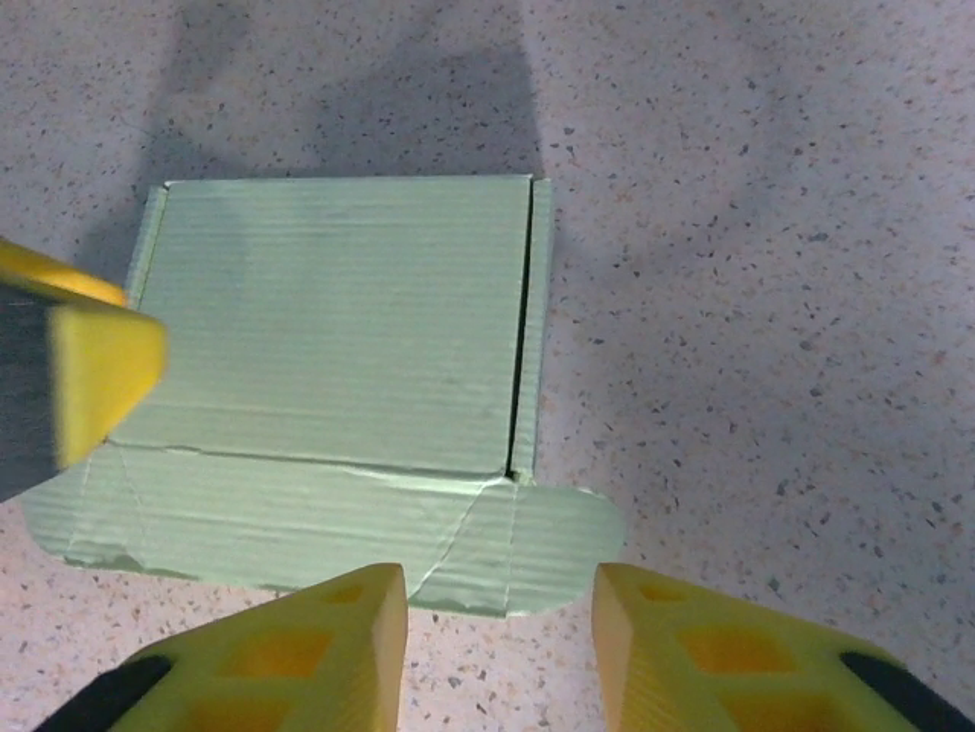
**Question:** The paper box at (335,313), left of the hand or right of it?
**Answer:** left

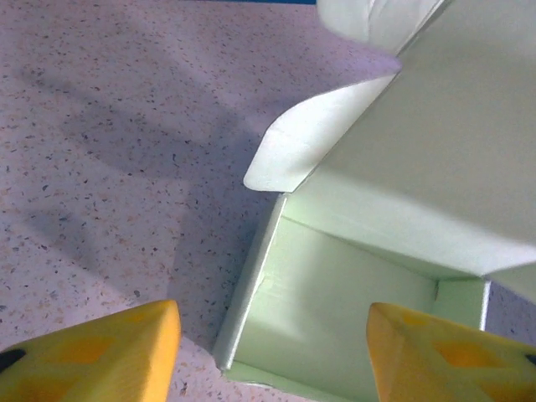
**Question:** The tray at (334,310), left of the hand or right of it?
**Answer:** right

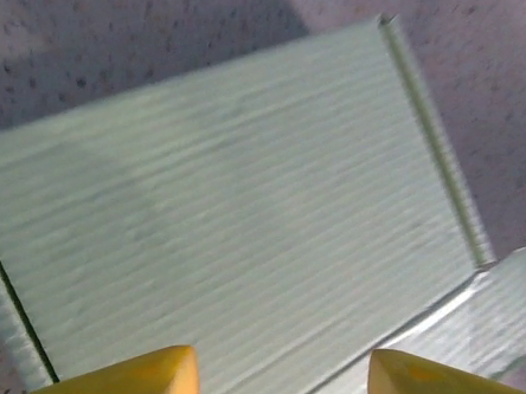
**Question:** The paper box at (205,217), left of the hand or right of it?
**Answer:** left

